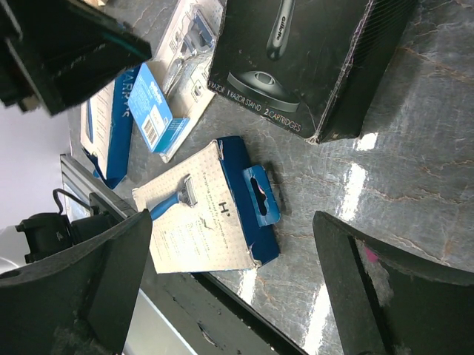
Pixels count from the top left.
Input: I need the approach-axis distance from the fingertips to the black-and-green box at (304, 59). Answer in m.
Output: Around 0.069 meters forward.
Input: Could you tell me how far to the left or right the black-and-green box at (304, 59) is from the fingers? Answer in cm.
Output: 3.9 centimeters to the right, roughly.
